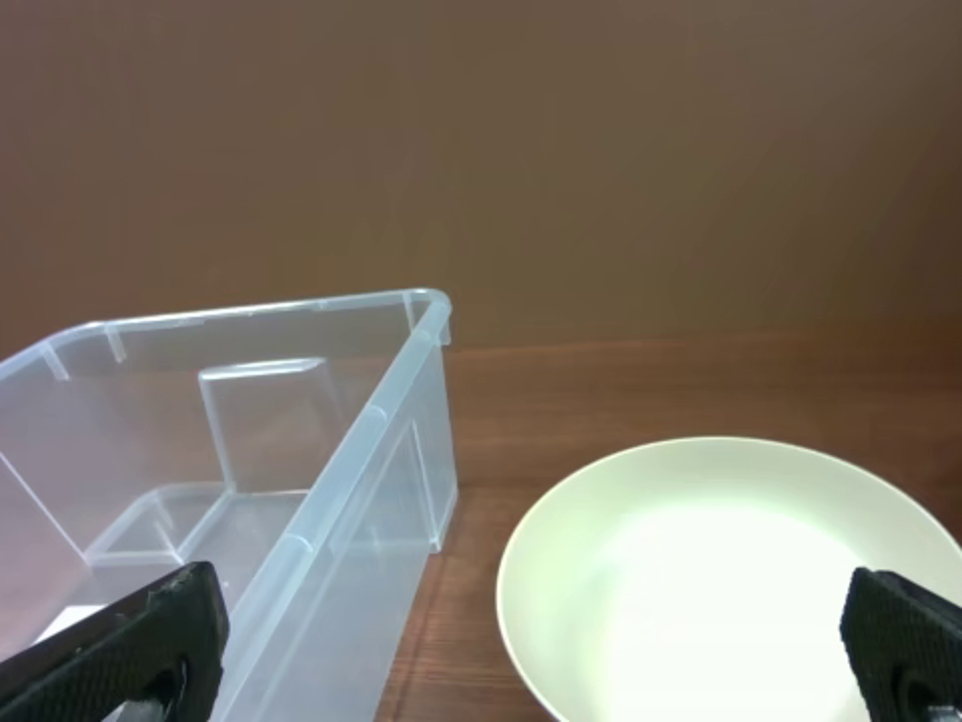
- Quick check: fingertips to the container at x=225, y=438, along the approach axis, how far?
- 31.2cm.
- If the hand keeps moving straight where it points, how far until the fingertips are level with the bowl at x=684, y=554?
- 20.8cm.
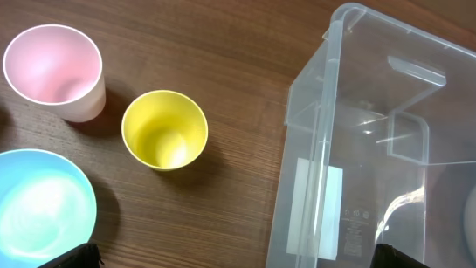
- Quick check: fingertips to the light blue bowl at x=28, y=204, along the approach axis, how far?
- 16.6cm.
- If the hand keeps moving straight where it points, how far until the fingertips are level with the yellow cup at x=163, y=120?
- 23.4cm.
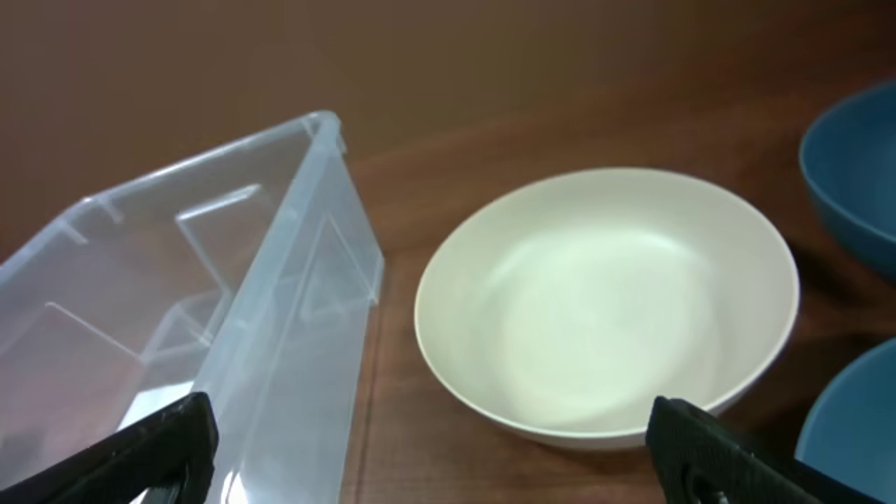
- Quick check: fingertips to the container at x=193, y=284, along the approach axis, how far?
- 32.8cm.
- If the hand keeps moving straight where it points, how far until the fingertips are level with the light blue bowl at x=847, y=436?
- 5.4cm.
